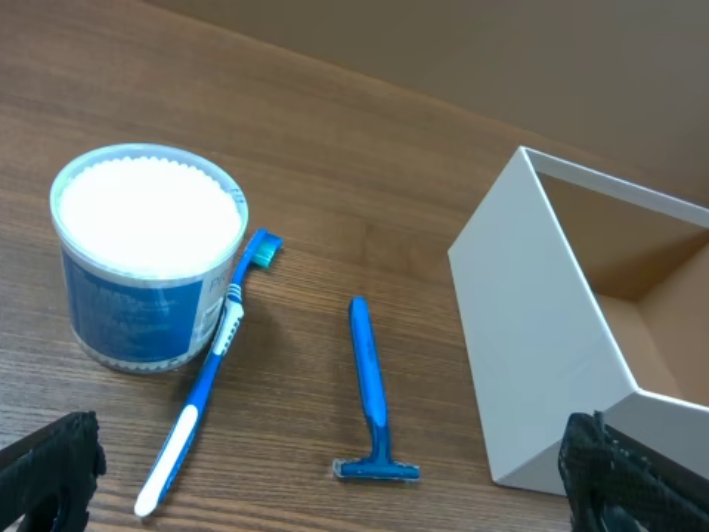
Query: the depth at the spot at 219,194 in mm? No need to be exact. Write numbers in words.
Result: two hundred twenty-one millimetres
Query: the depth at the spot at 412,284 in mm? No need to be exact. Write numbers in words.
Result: three hundred forty-nine millimetres
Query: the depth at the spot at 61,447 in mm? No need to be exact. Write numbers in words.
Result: eighty millimetres
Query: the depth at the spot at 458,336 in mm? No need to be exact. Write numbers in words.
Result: three hundred twenty-nine millimetres
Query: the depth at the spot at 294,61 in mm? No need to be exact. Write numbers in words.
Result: five hundred thirty-six millimetres
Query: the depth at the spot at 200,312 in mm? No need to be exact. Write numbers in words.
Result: two hundred fourteen millimetres
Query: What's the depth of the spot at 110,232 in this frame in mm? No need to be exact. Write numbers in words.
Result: one hundred eighty-four millimetres
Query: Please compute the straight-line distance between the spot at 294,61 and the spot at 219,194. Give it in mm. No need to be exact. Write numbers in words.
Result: three hundred seventy-one millimetres
